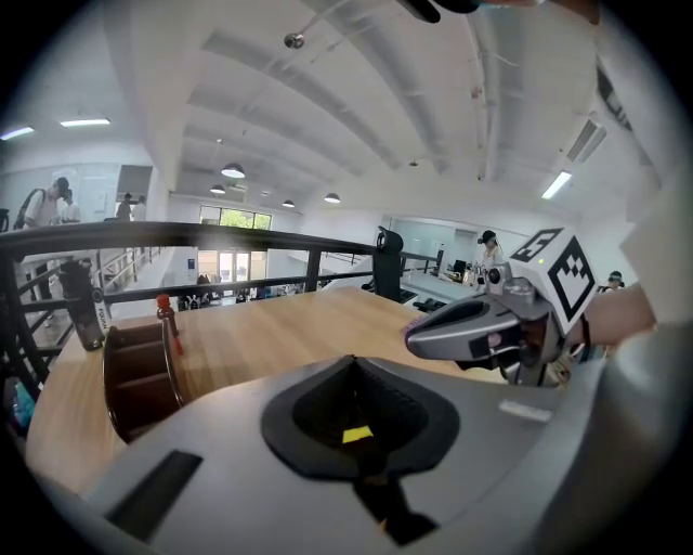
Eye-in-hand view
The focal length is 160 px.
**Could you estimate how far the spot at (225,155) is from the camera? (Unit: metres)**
3.89

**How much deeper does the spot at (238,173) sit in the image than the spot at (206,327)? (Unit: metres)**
2.47

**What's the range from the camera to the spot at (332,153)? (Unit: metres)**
4.49

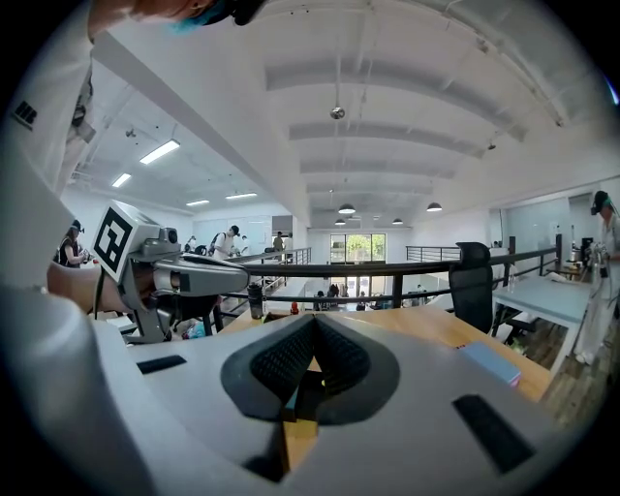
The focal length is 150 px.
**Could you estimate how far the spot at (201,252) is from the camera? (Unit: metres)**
1.92

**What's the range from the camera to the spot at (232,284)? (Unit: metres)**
0.15

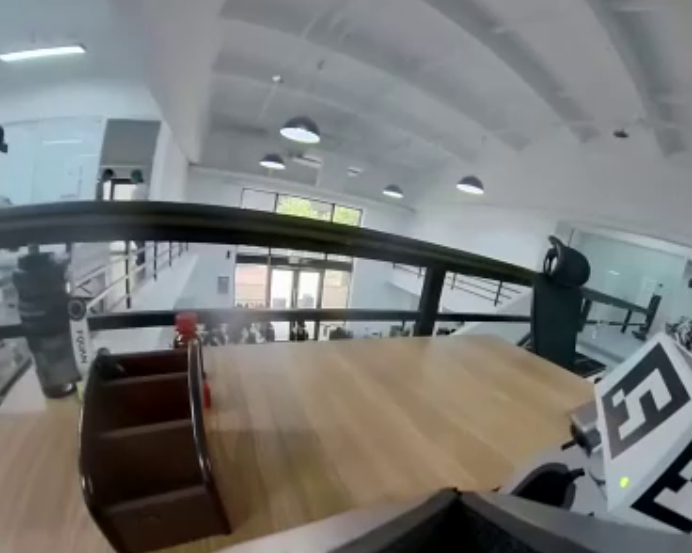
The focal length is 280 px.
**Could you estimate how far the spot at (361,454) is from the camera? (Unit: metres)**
0.30

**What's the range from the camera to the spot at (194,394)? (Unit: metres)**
0.23

